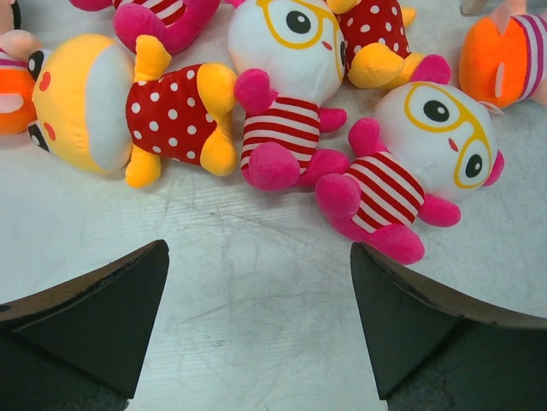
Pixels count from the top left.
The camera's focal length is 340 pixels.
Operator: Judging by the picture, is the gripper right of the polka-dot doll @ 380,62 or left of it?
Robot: left
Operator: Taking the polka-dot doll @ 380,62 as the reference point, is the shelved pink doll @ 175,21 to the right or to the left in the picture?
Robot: left
